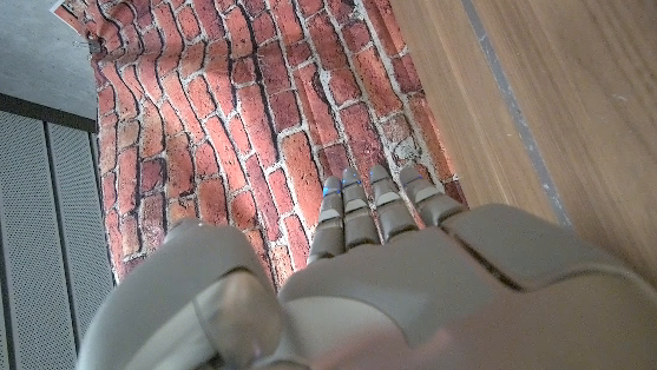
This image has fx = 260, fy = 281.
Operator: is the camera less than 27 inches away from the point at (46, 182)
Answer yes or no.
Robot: no
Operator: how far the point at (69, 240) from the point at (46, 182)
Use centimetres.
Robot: 26.8 centimetres
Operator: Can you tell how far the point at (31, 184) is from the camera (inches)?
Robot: 43.1 inches
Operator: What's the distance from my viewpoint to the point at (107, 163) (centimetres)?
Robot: 69.1 centimetres
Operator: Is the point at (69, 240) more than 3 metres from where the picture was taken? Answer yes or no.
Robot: no
